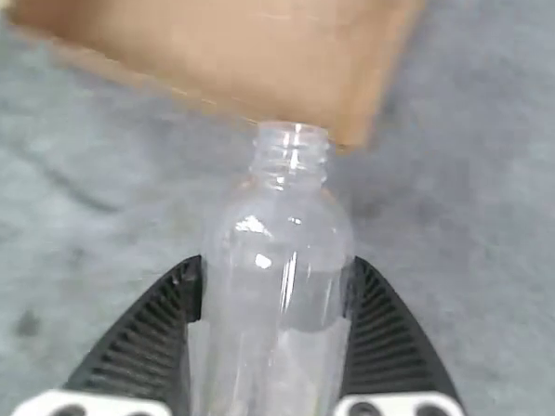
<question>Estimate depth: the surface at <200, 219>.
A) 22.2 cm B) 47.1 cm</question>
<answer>A) 22.2 cm</answer>
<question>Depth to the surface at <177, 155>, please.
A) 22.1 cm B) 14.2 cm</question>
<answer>A) 22.1 cm</answer>
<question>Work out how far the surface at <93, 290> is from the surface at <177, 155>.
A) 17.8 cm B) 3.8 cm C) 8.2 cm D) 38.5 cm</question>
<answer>C) 8.2 cm</answer>
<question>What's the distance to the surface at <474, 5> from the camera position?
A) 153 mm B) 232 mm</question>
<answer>B) 232 mm</answer>
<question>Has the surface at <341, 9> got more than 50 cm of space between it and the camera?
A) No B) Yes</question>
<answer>A) No</answer>
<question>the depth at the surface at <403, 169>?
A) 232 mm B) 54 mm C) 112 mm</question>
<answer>A) 232 mm</answer>
